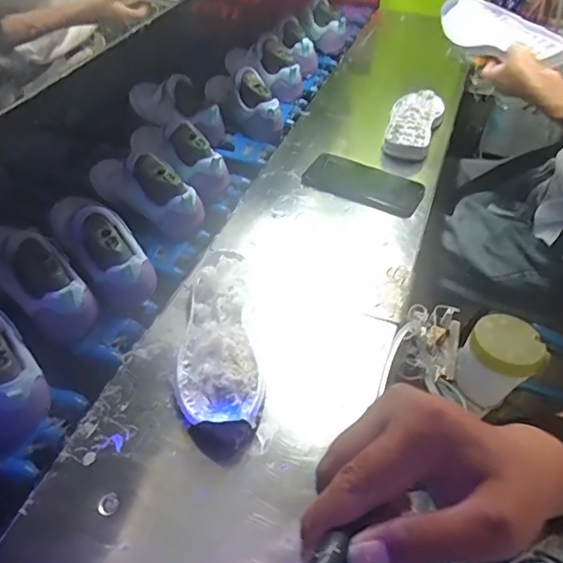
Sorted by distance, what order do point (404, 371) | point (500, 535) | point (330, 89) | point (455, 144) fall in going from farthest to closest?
point (455, 144), point (330, 89), point (404, 371), point (500, 535)

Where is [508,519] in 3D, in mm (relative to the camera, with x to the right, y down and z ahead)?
(95, 100, 215)

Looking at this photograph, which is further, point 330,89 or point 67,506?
point 330,89

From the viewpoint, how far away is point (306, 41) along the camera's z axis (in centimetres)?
97.1

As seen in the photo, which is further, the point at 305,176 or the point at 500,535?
the point at 305,176

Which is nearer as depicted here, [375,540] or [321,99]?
[375,540]

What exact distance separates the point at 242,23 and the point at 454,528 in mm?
1271

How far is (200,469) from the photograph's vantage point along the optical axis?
0.423 metres

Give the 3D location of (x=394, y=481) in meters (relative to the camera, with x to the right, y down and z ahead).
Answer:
(0.051, 0.090, 0.229)

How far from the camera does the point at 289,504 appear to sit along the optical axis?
1.305ft

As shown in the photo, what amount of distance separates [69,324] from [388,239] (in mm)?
392

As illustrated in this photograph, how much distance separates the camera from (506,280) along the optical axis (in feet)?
2.660

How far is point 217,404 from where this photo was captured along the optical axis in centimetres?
43.9

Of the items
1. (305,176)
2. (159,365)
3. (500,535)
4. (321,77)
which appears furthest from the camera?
(321,77)

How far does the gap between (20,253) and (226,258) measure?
0.213 meters

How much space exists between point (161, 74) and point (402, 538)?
1.102 m

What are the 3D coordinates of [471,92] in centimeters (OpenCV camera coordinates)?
(38.9, -38.8, 106.3)

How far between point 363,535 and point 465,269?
0.682 meters

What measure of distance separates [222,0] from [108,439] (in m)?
1.219

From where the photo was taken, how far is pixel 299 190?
0.706 metres

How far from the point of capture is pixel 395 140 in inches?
30.00

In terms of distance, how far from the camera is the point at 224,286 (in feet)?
1.737

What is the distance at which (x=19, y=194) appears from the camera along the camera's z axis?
744 mm
